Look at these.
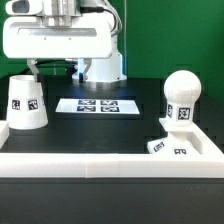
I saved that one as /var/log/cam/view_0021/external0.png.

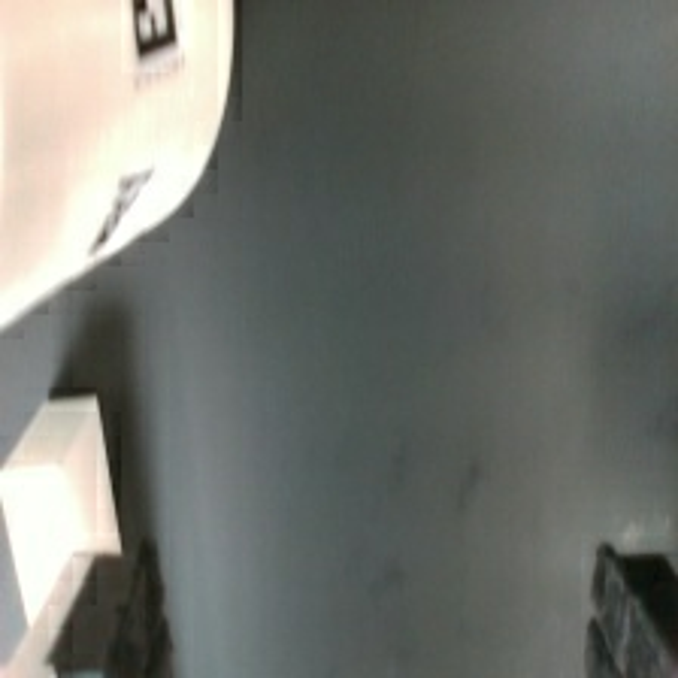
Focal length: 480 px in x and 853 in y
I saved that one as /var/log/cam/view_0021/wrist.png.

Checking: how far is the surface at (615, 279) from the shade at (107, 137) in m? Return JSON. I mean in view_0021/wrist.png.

{"result_m": 0.173}

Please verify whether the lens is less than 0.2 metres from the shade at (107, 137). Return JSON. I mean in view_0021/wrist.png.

{"result": true}

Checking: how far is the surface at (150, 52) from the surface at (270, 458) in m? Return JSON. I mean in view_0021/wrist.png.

{"result_m": 0.106}

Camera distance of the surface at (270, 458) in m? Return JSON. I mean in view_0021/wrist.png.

{"result_m": 0.194}

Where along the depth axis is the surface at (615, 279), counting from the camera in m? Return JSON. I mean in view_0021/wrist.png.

{"result_m": 0.182}

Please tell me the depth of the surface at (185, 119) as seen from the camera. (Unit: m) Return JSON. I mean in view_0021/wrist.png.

{"result_m": 0.138}

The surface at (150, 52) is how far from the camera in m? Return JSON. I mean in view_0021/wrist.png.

{"result_m": 0.113}

